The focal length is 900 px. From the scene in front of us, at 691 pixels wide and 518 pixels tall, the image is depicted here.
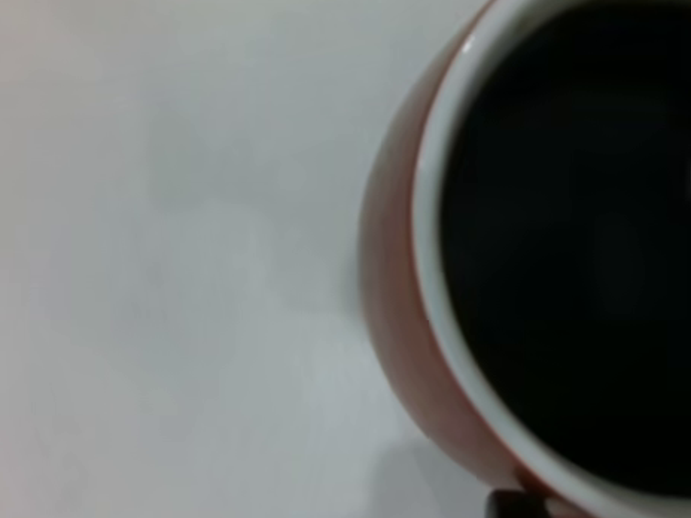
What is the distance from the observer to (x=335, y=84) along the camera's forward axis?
0.222 m

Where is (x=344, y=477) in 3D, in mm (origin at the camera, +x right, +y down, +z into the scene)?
(0, 52, 214)

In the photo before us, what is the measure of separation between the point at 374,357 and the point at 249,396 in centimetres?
3.1

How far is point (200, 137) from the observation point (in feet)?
0.727

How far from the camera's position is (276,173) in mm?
220

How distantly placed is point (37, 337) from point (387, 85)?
0.338 ft

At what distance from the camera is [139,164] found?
221 millimetres

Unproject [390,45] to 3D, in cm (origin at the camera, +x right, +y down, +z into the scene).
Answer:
(1.1, -5.2, 22.3)

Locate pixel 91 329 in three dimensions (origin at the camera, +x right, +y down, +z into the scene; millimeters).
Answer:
(-60, 17, 218)

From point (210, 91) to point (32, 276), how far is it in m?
0.061

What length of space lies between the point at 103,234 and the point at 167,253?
0.016 meters

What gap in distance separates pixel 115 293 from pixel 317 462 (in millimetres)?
63

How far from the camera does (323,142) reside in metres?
0.221

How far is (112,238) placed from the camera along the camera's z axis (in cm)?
22.0

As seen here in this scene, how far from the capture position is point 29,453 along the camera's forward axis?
21.5 centimetres

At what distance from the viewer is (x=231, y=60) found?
0.223m

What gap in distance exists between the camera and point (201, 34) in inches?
8.81

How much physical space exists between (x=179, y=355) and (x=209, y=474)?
2.9 centimetres
